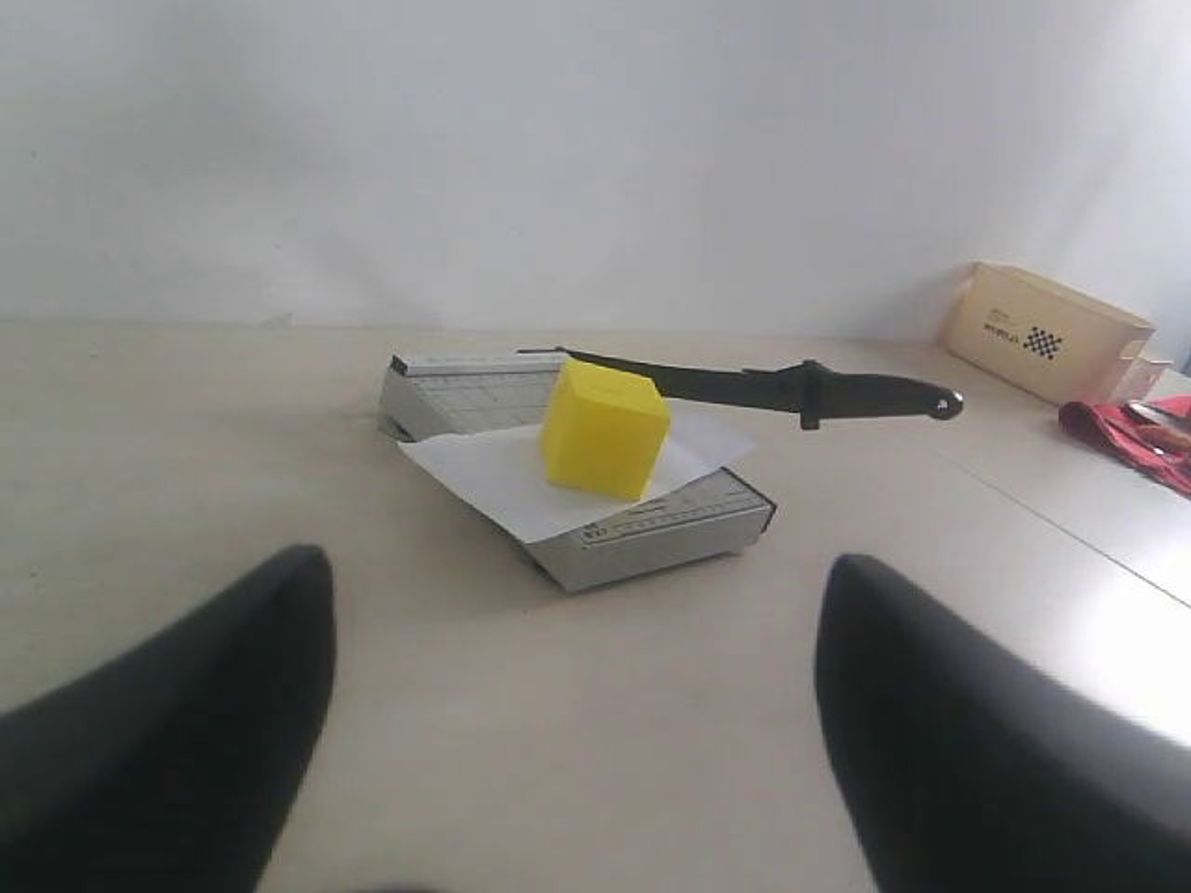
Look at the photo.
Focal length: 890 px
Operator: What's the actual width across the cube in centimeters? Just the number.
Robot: 7.5
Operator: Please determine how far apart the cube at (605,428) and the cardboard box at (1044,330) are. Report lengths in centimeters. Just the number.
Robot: 107.9
